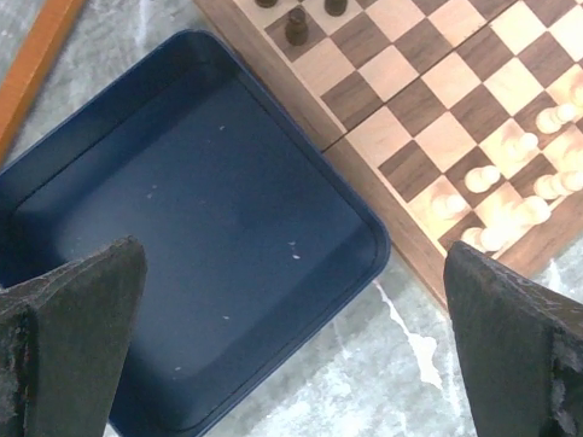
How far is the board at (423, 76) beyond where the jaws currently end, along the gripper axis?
7.6 in.
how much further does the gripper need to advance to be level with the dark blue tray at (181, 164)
5.9 in.
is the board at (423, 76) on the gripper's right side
Yes.
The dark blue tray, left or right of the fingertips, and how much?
Left by 3.3 in.
